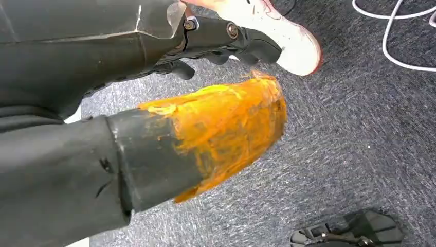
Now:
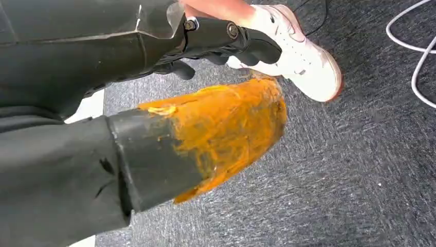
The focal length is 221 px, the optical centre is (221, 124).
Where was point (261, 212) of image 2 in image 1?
[261, 196]
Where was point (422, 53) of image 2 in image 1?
[388, 20]
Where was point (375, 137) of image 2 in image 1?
[358, 103]
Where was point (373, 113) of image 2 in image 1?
[353, 82]
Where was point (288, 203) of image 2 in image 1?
[286, 182]
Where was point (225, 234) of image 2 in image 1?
[228, 225]
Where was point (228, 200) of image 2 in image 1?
[225, 192]
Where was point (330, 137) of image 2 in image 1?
[316, 111]
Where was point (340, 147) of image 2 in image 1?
[327, 119]
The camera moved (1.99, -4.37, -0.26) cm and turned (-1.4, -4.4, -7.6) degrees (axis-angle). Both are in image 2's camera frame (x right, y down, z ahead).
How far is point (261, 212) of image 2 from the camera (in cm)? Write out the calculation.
In image 1: (261, 196)
Lens distortion: small
With the camera's turn undone = (261, 196) rotated by (1.4, 4.4, 7.6) degrees = (269, 197)
Parallax in y = 197 - 212 = -15 px
Pixels from centre = 197 - 124 = 73 px
Depth = (focal length * move down - pixels from centre * move ahead) / parallax = (221 * (-4.37) - 73 * (-0.26)) / (-15) = (-965.77 - (-18.98)) / (-15) = -946.79 / (-15) = 63.1 cm
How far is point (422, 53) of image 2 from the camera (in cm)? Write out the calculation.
In image 1: (388, 20)
Lens distortion: small
With the camera's turn undone = (388, 20) rotated by (1.4, 4.4, 7.6) degrees = (433, 32)
Parallax in y = 32 - 53 = -21 px
Pixels from centre = 32 - 124 = -92 px
Depth = (focal length * move down - pixels from centre * move ahead) / parallax = (221 * (-4.37) - (-92) * (-0.26)) / (-21) = (-965.77 - 23.92) / (-21) = -989.69 / (-21) = 47.1 cm
